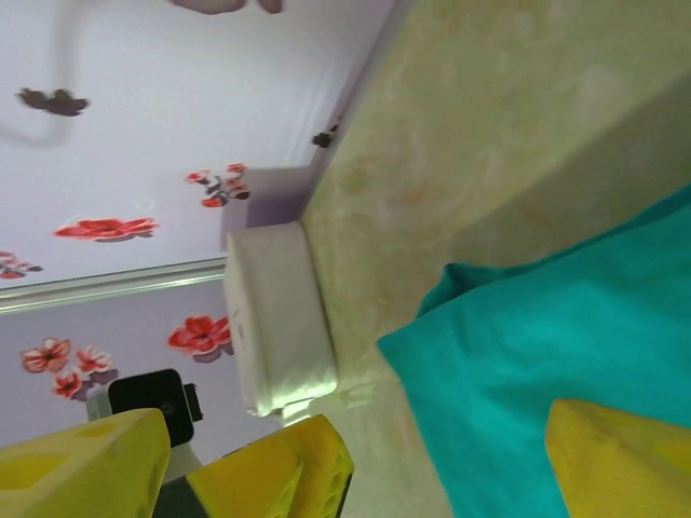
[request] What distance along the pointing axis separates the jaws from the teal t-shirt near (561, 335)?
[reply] 3.8 cm.
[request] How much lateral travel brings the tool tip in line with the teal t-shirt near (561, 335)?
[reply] Right by 6.4 cm.
